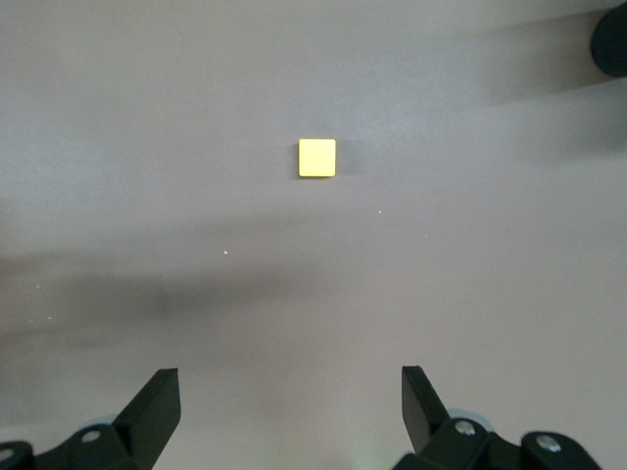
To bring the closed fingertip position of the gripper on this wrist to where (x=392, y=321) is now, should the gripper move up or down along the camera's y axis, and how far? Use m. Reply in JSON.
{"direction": "down", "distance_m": 0.076}

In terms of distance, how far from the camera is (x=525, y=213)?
0.571 metres

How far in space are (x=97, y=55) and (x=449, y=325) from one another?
0.666 metres

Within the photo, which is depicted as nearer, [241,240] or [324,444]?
[241,240]

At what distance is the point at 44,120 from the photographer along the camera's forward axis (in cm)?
55.5

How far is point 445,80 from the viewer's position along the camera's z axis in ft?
1.768

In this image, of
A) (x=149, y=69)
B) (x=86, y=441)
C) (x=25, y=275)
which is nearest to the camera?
(x=86, y=441)

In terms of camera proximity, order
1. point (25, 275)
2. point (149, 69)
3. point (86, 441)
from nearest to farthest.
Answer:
1. point (86, 441)
2. point (149, 69)
3. point (25, 275)

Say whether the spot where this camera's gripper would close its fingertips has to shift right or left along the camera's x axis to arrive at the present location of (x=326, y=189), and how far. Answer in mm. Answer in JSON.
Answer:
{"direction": "right", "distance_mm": 27}

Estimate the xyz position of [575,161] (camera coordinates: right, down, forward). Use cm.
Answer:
(38.5, -11.2, 55.6)

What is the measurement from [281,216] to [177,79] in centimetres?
24.8

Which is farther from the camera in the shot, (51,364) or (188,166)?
(51,364)

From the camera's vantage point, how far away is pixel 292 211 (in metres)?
0.576

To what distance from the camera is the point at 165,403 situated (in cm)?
13.8

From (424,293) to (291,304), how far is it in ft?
0.691

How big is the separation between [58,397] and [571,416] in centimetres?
86.7

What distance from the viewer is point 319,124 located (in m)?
0.553

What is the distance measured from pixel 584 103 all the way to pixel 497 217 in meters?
0.201

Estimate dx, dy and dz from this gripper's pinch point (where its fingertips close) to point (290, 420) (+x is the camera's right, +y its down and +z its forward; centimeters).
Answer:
(-3.2, 25.2, 47.5)

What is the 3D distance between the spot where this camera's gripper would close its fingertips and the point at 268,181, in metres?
0.433

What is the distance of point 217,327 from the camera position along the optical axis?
2.003ft

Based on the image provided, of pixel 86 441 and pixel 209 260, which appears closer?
pixel 86 441

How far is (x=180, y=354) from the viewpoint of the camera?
62.0cm

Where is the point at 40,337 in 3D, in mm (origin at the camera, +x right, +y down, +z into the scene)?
(-453, 166, 617)

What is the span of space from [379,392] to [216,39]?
0.599 meters

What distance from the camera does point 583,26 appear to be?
1.715 ft

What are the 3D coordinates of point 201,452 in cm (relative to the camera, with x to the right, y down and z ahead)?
(-19.9, 37.5, 65.2)
